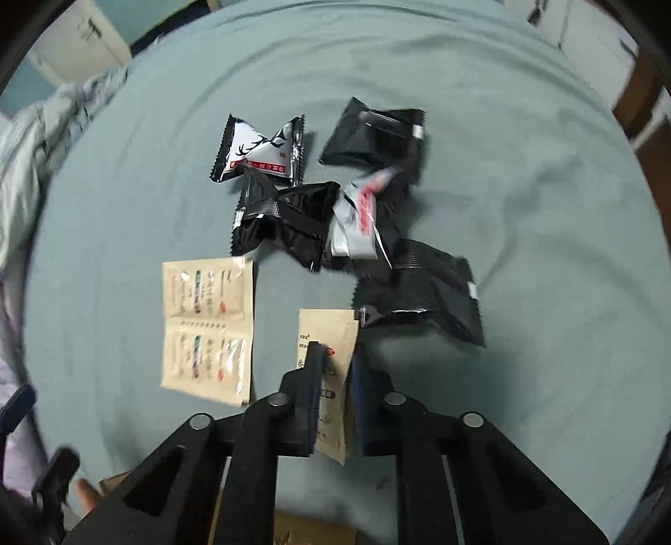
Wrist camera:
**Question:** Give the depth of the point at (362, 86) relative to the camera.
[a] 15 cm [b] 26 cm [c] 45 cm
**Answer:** [a] 15 cm

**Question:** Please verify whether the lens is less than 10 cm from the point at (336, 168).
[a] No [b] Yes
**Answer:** [a] No

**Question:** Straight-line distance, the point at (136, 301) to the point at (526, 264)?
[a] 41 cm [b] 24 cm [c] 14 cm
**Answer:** [b] 24 cm

